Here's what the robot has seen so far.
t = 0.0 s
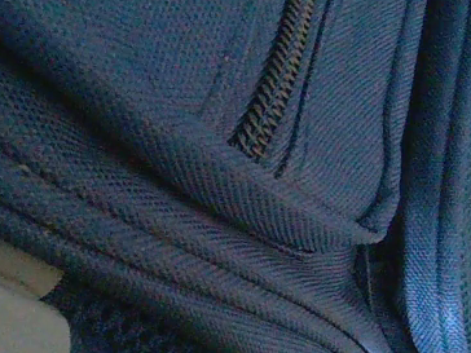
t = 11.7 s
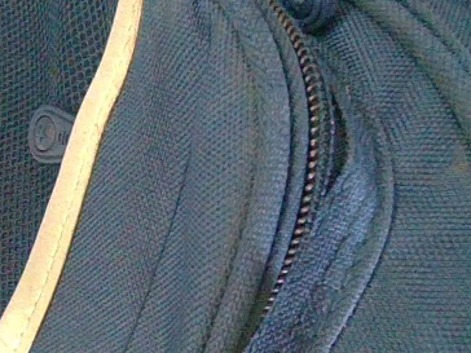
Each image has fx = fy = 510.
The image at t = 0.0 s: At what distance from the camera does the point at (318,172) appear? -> From the lens, the point at (318,172) is about 3.8 inches away.
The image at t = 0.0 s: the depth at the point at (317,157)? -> Along the camera's viewing axis, the point at (317,157) is 3.8 inches out.
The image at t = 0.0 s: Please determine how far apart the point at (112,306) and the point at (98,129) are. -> The 3D distance between the point at (112,306) and the point at (98,129) comes to 1.0 inches.
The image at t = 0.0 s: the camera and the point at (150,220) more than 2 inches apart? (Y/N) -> Y.
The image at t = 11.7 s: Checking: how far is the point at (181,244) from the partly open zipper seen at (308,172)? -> Measured point to point, the point at (181,244) and the partly open zipper seen at (308,172) are 1.0 inches apart.
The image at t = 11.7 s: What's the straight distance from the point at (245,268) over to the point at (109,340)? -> A straight line from the point at (245,268) to the point at (109,340) would be 1.5 inches long.
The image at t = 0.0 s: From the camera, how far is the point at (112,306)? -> The distance from the camera to the point at (112,306) is 2.9 inches.
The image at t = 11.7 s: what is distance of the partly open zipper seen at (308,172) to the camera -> The depth of the partly open zipper seen at (308,172) is 3.6 inches.
